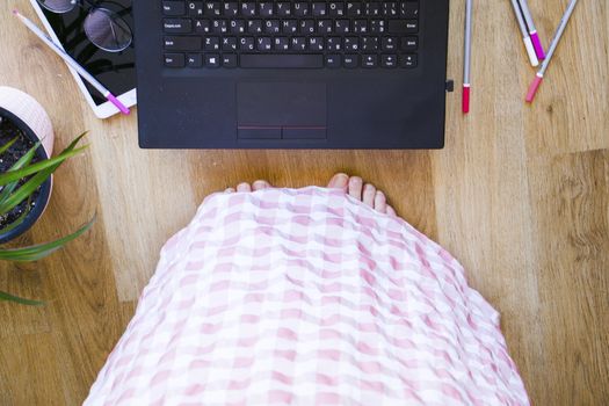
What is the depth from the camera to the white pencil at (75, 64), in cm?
87.4
